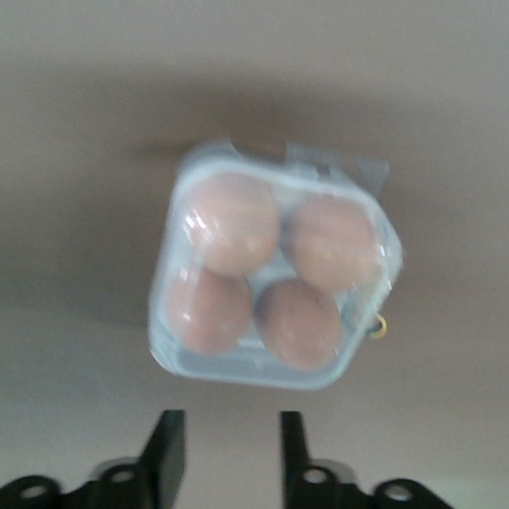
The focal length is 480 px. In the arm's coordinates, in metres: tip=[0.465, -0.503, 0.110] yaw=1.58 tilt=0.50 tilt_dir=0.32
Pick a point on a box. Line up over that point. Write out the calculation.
Box: at (271, 277)
Going straight down, the gripper lands at: (213, 318)
Gap right in the image ≈ 0.032 m
Gap up in the image ≈ 0.003 m
Image right, in the arm's axes = (cos(yaw), sin(yaw)) = (cos(1.58), sin(1.58)) = (-0.009, 1.000)
Image up, in the arm's axes = (-sin(yaw), cos(yaw)) = (-1.000, -0.009)
Move = gap right × image right + gap up × image up = 0.032 × (-0.009, 1.000) + 0.003 × (-1.000, -0.009) = (-0.003, 0.032) m
Goal = tip + move = (0.465, -0.503) + (-0.003, 0.032) = (0.462, -0.471) m
Length of the move = √((-0.003)² + 0.032²) = 0.032 m
Lined up already (within 0.02 m)? 0.032 ≥ 0.02, so no
